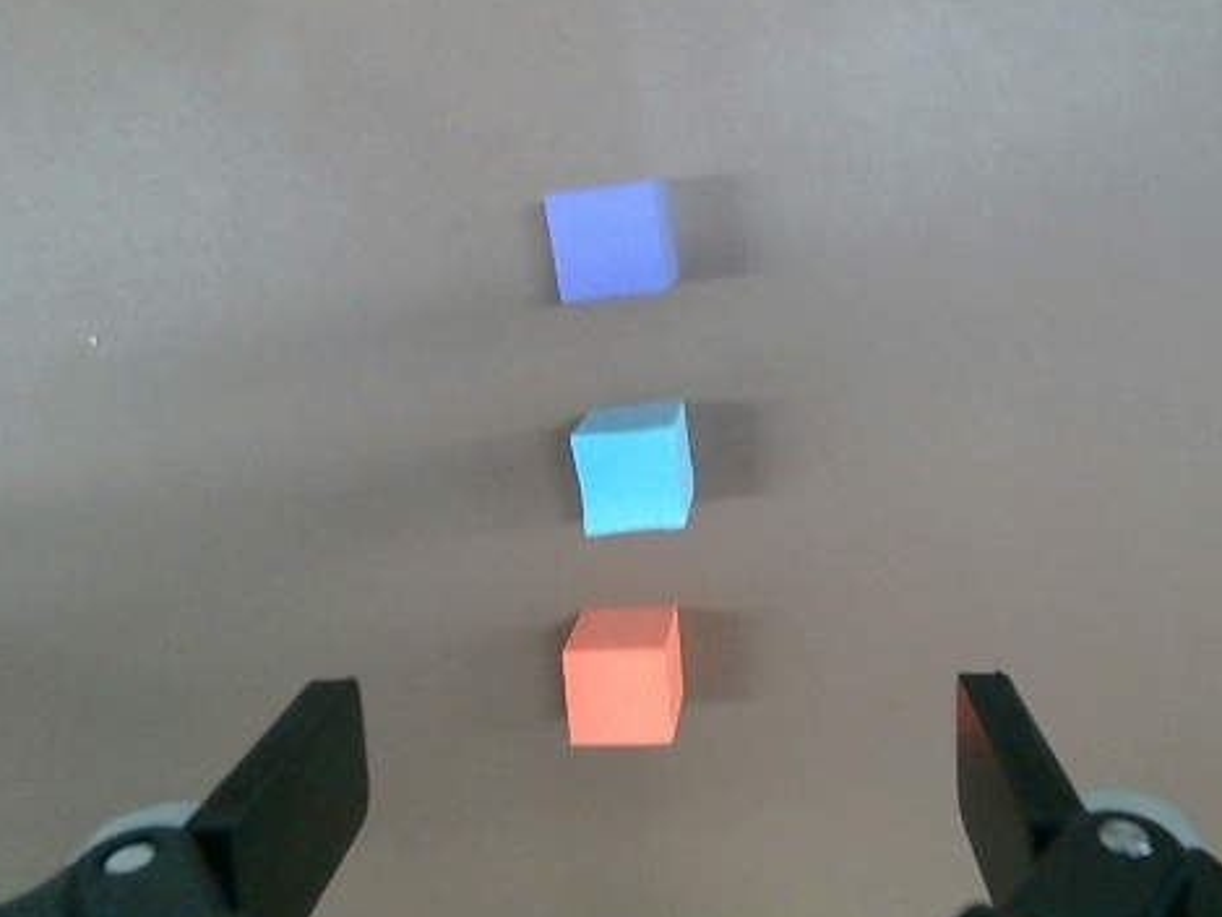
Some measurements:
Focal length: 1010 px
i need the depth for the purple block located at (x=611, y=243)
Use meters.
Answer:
Around 0.545 m.
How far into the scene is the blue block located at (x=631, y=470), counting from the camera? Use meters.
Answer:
Around 0.568 m.
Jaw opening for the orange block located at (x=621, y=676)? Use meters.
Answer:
Around 0.072 m.
